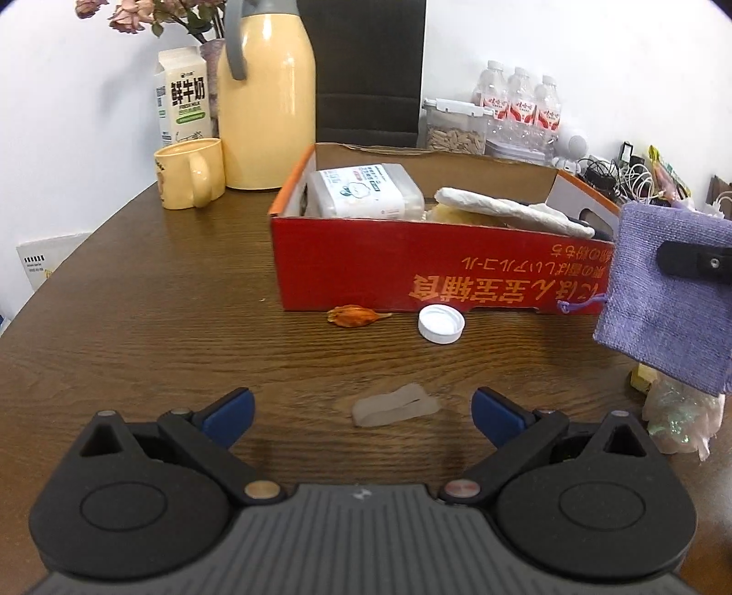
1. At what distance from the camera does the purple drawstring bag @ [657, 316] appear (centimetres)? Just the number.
14.4
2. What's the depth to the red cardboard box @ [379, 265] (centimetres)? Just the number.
21.1
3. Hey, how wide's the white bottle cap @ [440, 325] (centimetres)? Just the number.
3.0
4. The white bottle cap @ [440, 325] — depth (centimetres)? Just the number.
21.6
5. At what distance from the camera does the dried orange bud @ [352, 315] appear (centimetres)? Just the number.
22.1
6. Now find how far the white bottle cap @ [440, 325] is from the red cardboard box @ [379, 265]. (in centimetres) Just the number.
5.5
